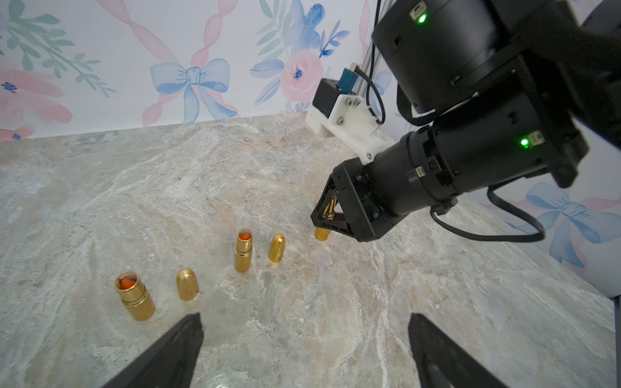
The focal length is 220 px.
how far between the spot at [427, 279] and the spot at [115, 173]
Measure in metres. Close to 0.486 m.
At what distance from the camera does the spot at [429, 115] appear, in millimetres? Maybe 163 mm.
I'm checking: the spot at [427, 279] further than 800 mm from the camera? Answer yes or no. No
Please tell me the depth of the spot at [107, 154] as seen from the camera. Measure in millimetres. 334 mm.
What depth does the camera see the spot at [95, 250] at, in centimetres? Roughly 24.0 cm from the viewpoint.
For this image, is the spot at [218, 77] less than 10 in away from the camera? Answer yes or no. No
